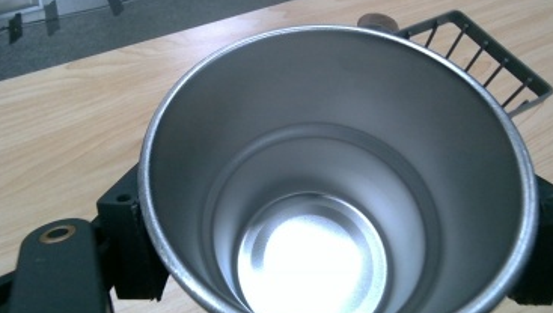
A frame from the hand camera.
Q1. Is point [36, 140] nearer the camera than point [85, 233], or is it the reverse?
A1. point [85, 233]

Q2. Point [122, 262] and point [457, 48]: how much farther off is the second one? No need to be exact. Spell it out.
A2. two hundred eighty-seven millimetres

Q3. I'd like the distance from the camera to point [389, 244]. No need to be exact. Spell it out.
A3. one hundred seven millimetres

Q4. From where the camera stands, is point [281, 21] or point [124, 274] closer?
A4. point [124, 274]

